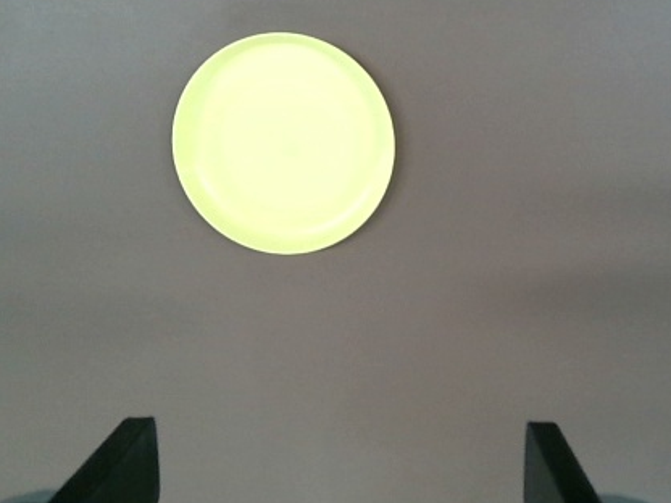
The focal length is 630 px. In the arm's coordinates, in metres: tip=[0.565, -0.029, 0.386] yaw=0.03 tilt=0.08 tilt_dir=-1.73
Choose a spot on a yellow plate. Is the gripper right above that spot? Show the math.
Yellow plate: at (283, 123)
Going straight down, the gripper lands at: (378, 196)
Error right in the picture ≈ -0.079 m
Error up in the picture ≈ 0.061 m
Picture right, in the arm's axes = (cos(yaw), sin(yaw)) = (cos(0.03), sin(0.03)) = (1.000, 0.030)
Picture up, in the arm's axes = (-sin(yaw), cos(yaw)) = (-0.030, 1.000)
Move = error right × picture right + error up × picture up = -0.079 × (1.000, 0.030) + 0.061 × (-0.030, 1.000) = (-0.081, 0.059) m
Target = tip + move = (0.565, -0.029) + (-0.081, 0.059) = (0.484, 0.030) m
Length of the move = √((-0.081)² + 0.059²) = 0.100 m
Lined up (within 0.02 m)? 0.100 ≥ 0.02, so no
